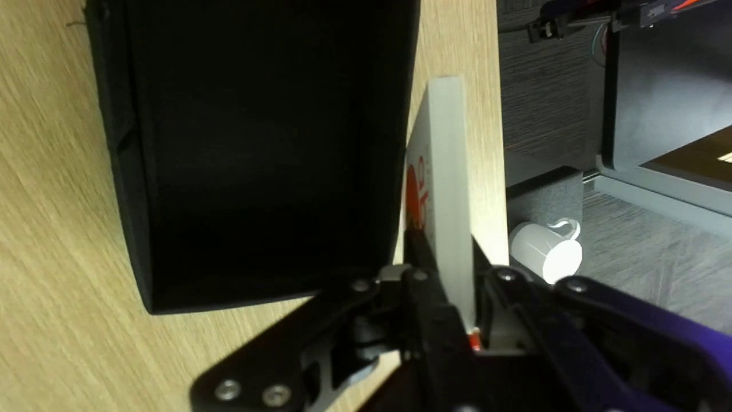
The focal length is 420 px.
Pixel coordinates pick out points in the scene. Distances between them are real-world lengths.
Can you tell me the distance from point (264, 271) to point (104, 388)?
15.0 cm

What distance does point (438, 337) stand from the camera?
0.302 feet

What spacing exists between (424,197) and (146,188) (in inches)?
6.22

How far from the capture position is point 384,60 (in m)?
0.23

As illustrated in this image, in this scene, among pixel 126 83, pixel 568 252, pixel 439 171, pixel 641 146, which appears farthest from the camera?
pixel 568 252

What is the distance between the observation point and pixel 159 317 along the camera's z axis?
274 millimetres

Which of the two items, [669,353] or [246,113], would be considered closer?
[669,353]

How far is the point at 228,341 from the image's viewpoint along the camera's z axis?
301mm

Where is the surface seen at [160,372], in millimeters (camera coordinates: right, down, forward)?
(-141, 113, 289)

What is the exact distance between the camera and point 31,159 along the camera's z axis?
0.717 feet

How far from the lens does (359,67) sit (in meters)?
0.26

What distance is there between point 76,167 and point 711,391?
275 millimetres

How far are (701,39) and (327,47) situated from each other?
441 millimetres

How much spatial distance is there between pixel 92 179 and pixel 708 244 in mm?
2657

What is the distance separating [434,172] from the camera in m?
0.14

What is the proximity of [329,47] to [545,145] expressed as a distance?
1.36 metres

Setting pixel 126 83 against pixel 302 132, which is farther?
pixel 302 132

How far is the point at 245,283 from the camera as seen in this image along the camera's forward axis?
0.22m

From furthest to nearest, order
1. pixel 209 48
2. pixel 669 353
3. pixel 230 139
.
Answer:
pixel 230 139
pixel 209 48
pixel 669 353

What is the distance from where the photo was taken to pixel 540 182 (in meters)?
0.68

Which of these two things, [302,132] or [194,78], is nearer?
[194,78]

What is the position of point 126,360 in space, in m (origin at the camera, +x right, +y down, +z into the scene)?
(-0.157, 0.101, 0.277)

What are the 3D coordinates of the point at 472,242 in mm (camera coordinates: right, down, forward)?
(39, 13, 152)
